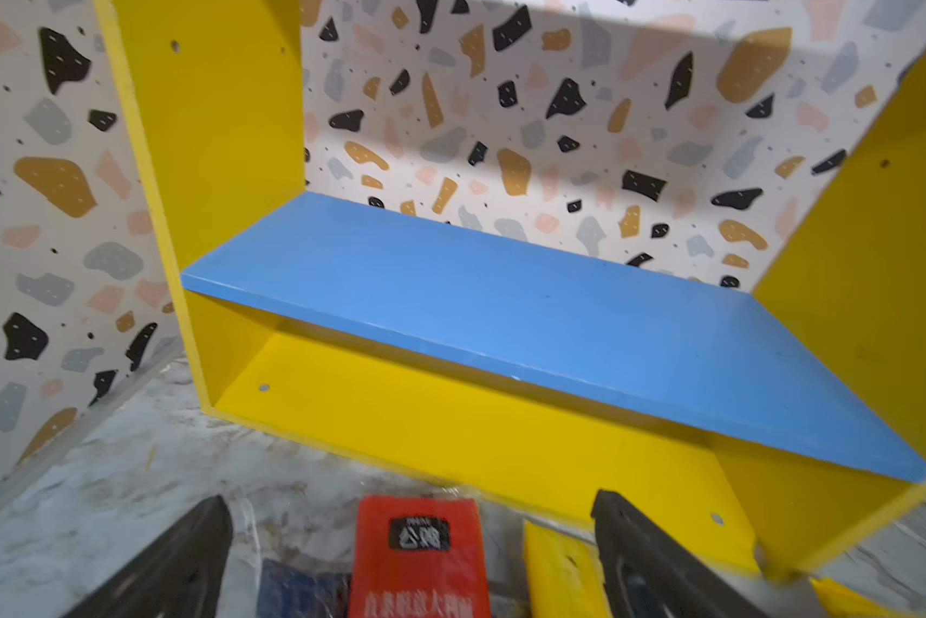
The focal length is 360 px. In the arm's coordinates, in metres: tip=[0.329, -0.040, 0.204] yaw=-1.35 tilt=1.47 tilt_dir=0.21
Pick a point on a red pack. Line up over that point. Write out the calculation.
Red pack: pixel (418, 555)
Where the gripper would land: below the picture
Gap right in the picture ~ 0.030 m
Gap up in the picture ~ 0.067 m
Picture right, in the arm's axes = (cos(yaw), sin(yaw)) = (cos(-1.35), sin(-1.35)) = (0.219, -0.976)
Picture up, in the arm's axes = (-sin(yaw), cos(yaw)) = (0.976, 0.219)
Move = gap right * picture right + gap up * picture up = 0.030 * (0.219, -0.976) + 0.067 * (0.976, 0.219) = (0.072, -0.015) m
Goal = tip + move = (0.329, -0.040) + (0.072, -0.015) = (0.401, -0.055) m
Length of the move = sqrt(0.072**2 + (-0.015)**2) = 0.074 m
Lined up to begin with (within 0.02 m)? 0.074 >= 0.02, so no
